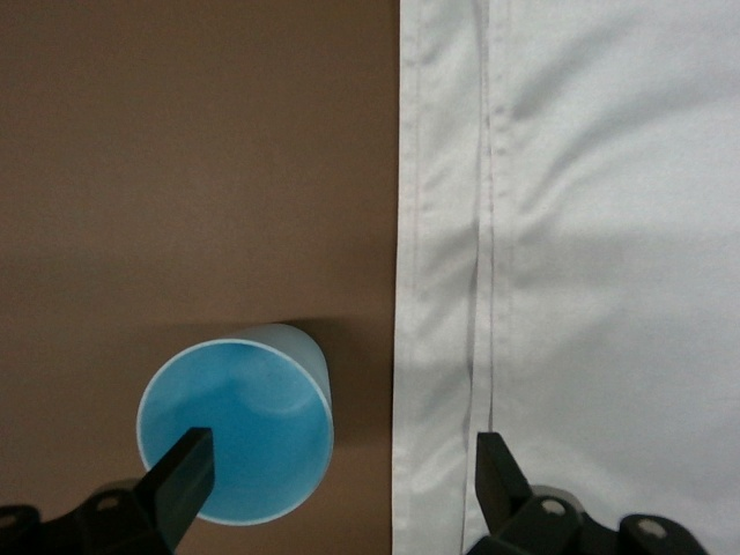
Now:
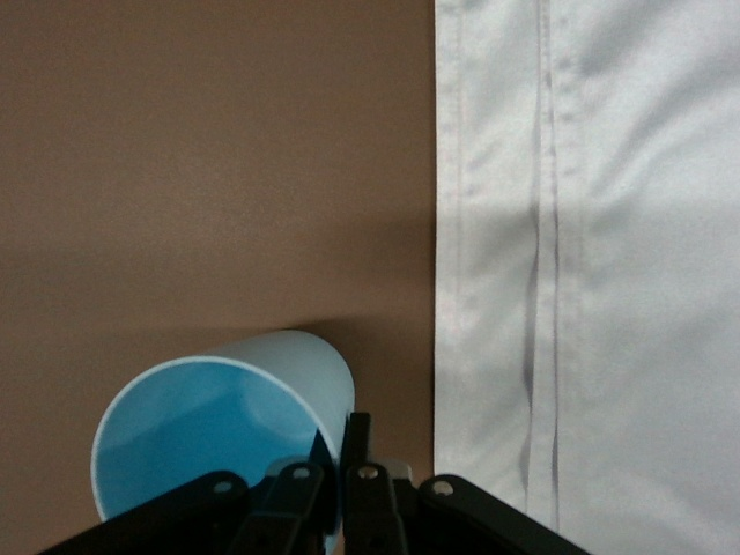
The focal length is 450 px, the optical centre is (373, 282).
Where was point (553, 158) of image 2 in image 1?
[490, 183]
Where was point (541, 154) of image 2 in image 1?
[482, 179]
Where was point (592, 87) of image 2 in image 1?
[522, 128]
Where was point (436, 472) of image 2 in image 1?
[394, 439]
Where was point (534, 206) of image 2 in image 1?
[475, 220]
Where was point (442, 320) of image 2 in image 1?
[400, 310]
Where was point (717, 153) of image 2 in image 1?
[617, 183]
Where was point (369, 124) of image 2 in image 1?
[345, 151]
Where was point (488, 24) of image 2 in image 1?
[441, 77]
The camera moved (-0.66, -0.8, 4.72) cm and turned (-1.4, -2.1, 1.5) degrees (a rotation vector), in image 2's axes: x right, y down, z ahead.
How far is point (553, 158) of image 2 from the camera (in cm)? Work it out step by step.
Match in image 1: (490, 183)
Lens distortion: small
Corrected for the turn = (490, 183) rotated by (1.4, 2.1, -1.5) degrees = (506, 167)
Shift in x = 506 - 553 = -47 px
Pixels from centre = 506 - 373 = 133 px
Depth = (focal length × move right - pixels from centre × move ahead) / shift = (450 × (-0.66) - 133 × 4.72) / (-47) = (-297 - 627.76) / (-47) = -924.76 / (-47) = 19.7 cm
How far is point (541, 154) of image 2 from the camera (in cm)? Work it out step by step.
Match in image 1: (482, 179)
Lens distortion: small
Corrected for the turn = (482, 179) rotated by (1.4, 2.1, -1.5) degrees = (497, 163)
Shift in x = 497 - 541 = -44 px
Pixels from centre = 497 - 373 = 124 px
Depth = (focal length × move right - pixels from centre × move ahead) / shift = (450 × (-0.66) - 124 × 4.72) / (-44) = (-297 - 585.28) / (-44) = -882.28 / (-44) = 20.1 cm
